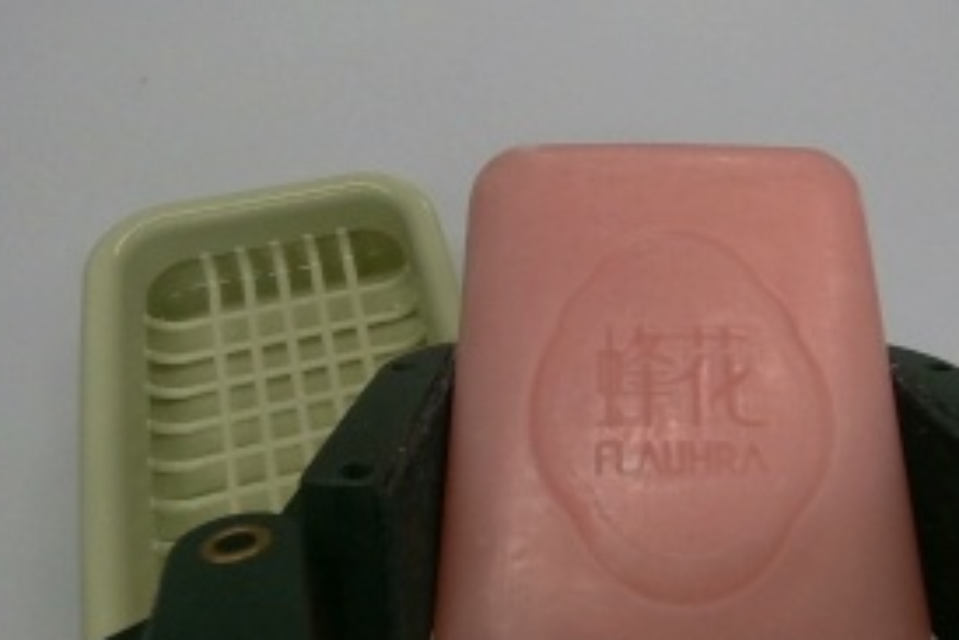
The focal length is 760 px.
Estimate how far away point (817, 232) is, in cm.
8.3
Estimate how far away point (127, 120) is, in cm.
24.4
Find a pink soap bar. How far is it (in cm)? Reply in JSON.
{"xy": [687, 634], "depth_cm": 6.7}
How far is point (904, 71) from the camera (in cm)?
29.1
